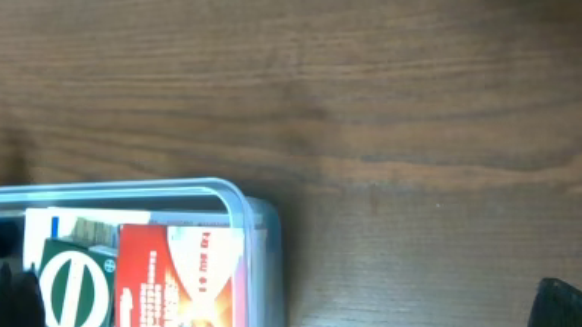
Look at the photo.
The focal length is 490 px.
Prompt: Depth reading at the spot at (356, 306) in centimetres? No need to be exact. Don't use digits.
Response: Thirty-three centimetres

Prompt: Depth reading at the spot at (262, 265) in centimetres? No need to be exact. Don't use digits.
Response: Thirty centimetres

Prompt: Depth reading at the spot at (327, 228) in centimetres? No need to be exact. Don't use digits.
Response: Thirty-four centimetres

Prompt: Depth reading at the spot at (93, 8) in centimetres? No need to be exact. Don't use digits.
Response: Forty-one centimetres

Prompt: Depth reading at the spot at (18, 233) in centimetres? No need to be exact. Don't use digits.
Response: Forty centimetres

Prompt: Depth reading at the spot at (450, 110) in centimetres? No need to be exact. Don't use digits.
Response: Thirty-two centimetres

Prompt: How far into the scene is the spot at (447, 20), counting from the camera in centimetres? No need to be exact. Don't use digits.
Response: Thirty-two centimetres

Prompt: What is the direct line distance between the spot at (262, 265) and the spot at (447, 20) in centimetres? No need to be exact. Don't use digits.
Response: Twenty centimetres

